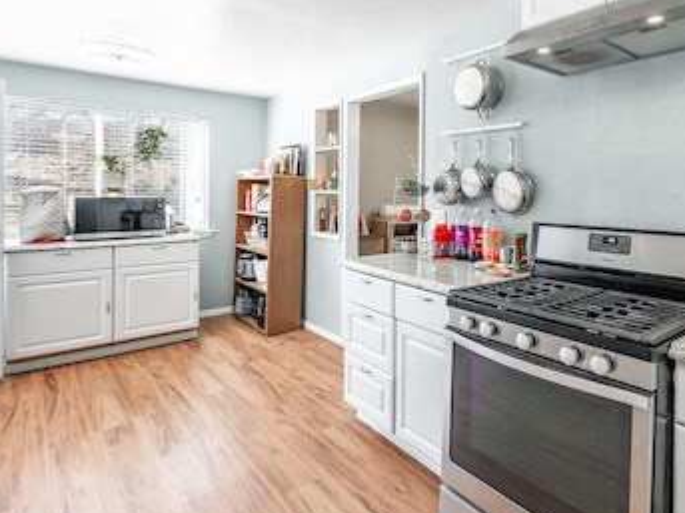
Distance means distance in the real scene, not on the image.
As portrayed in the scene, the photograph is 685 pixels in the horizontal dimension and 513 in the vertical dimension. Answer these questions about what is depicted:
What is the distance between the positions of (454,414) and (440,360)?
1.03ft

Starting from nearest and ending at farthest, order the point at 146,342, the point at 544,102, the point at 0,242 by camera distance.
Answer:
the point at 544,102 → the point at 0,242 → the point at 146,342

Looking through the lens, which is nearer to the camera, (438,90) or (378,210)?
(438,90)

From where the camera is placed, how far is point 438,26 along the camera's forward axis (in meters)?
2.77

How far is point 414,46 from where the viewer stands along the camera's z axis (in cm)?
309

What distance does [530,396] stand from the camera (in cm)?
153

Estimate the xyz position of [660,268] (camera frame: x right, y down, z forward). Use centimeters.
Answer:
(121, 5, 164)

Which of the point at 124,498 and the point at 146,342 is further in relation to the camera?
the point at 146,342

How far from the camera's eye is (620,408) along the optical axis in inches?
50.0

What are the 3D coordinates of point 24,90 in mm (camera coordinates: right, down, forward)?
(-2528, -1401, 4324)

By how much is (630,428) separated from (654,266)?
2.34ft

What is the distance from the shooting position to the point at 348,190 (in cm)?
389

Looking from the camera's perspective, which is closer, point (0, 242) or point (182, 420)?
point (182, 420)

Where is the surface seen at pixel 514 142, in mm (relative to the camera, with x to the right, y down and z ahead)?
(924, -609, 2371)

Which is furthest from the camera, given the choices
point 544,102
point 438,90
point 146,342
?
point 146,342

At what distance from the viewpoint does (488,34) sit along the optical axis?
8.07 ft

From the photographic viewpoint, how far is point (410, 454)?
7.91 ft

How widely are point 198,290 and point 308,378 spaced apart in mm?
1691

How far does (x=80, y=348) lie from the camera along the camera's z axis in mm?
4105

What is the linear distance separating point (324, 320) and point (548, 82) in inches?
114

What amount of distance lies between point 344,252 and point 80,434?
1.97 metres

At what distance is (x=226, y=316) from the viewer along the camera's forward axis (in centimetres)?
528

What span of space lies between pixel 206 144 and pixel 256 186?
0.73 meters
